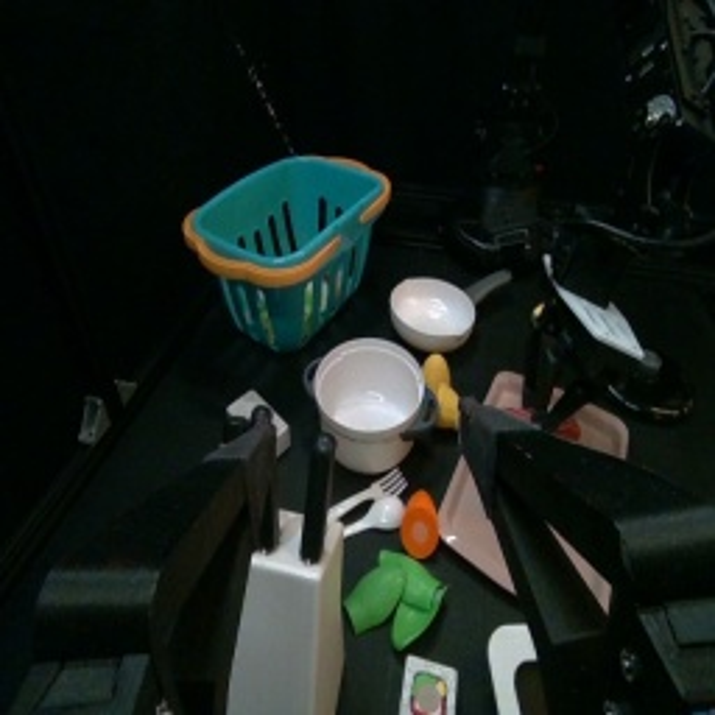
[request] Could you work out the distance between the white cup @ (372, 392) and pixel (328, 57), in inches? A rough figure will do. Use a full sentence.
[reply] The distance separating the white cup @ (372, 392) and pixel (328, 57) is roughly 22 inches.
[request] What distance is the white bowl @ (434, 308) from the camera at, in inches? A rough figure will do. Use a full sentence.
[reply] From the viewpoint of this photo, the white bowl @ (434, 308) is 26 inches away.
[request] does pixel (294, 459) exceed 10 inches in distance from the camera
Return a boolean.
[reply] True
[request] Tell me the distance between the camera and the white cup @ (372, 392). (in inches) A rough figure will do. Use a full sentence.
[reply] The range from the camera to the white cup @ (372, 392) is 21 inches.
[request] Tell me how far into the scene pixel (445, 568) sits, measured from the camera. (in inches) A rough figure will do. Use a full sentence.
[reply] Looking through the camera, pixel (445, 568) is about 16 inches away.
